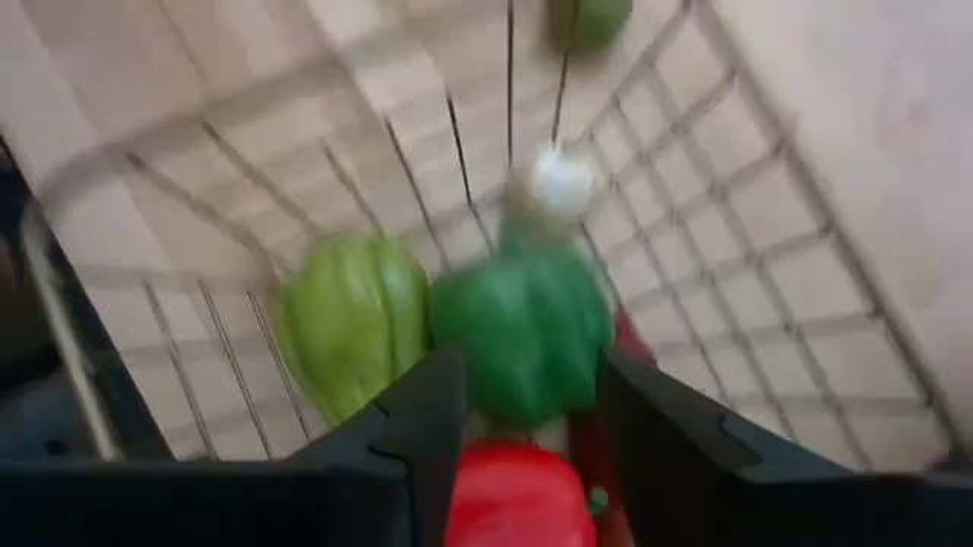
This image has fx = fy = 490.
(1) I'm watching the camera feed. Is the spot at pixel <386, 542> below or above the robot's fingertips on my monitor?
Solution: The spot at pixel <386, 542> appears below the robot's fingertips in the picture.
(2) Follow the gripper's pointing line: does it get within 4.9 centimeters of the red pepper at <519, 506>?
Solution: no
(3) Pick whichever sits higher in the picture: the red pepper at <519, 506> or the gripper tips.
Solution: In the picture, the gripper tips appear higher than the red pepper at <519, 506>.
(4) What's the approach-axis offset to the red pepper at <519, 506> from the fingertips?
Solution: I'd say 4.3 centimeters.
